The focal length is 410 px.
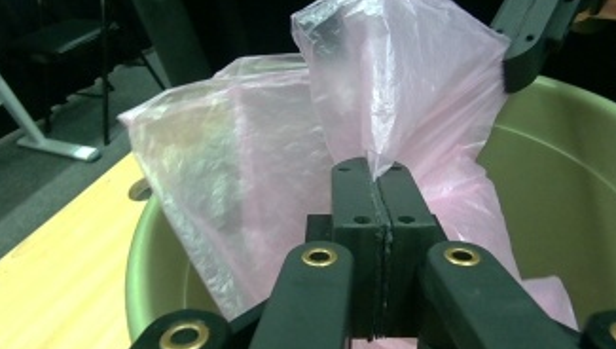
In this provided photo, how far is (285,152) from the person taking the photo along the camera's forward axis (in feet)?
0.50

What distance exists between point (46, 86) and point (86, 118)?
255mm

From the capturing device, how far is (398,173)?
10.9 centimetres

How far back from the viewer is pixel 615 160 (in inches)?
6.83

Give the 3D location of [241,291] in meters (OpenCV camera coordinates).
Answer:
(-0.023, 0.040, 0.142)

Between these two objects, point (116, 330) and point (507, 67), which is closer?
point (507, 67)

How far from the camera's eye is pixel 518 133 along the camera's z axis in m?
0.22

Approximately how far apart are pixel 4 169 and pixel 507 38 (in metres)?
2.25

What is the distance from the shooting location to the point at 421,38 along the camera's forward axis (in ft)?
0.42

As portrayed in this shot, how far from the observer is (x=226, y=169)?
0.15 metres

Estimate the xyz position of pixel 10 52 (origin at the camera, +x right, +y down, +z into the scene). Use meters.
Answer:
(-1.253, -0.515, 1.825)

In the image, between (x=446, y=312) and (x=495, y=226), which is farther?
(x=495, y=226)

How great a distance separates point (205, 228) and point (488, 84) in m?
0.12

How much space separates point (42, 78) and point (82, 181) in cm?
76.6

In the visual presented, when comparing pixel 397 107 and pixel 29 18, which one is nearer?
pixel 397 107

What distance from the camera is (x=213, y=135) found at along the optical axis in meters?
0.16

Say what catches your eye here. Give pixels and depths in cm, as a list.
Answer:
- bag [243,167]: 15.4 cm

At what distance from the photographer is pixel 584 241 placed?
0.637ft
